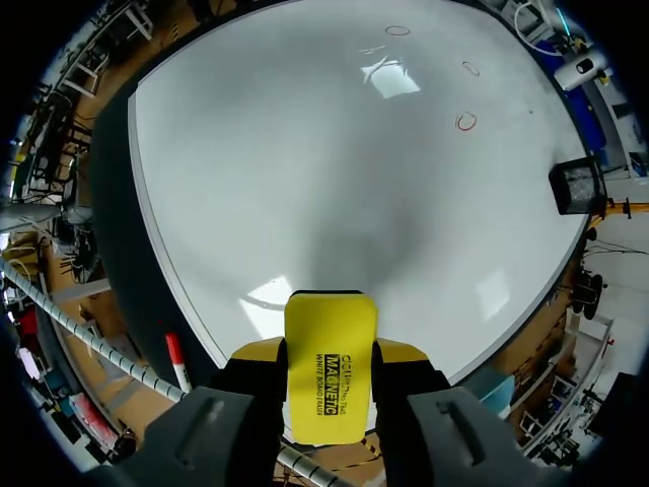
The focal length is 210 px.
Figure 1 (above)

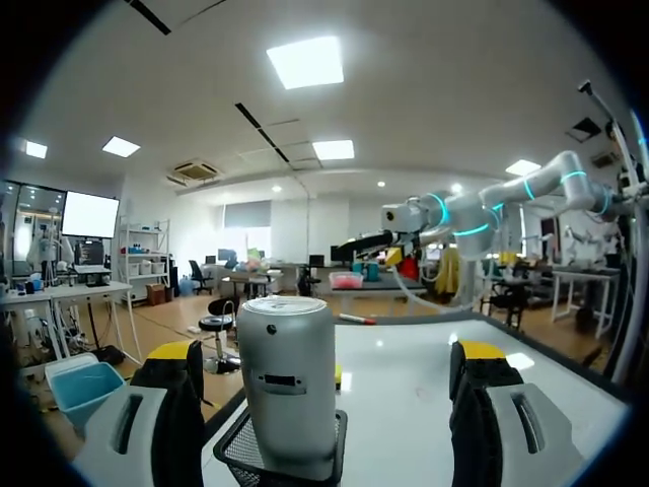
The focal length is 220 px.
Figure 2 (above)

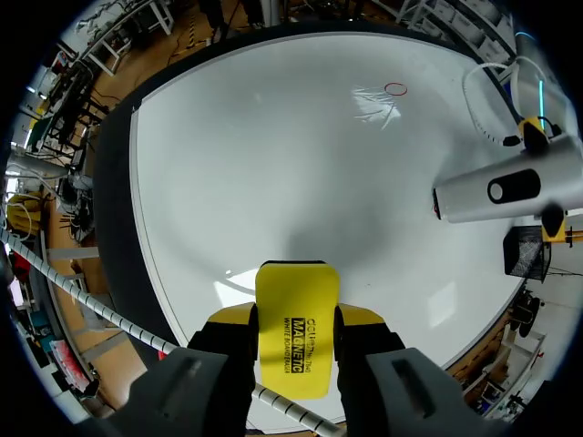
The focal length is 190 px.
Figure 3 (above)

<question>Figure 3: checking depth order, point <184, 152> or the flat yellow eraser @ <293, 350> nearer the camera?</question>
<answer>The flat yellow eraser @ <293, 350> is the nearer one.</answer>
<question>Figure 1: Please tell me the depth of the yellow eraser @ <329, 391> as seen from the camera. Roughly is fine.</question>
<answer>The depth is 9 centimetres.</answer>
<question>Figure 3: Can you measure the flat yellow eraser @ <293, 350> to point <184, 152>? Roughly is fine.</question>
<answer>About 22 centimetres.</answer>
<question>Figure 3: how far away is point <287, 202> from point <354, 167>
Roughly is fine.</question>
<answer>Around 8 centimetres, point to point.</answer>
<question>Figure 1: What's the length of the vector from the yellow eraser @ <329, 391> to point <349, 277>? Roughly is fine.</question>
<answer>I'd say 10 centimetres.</answer>
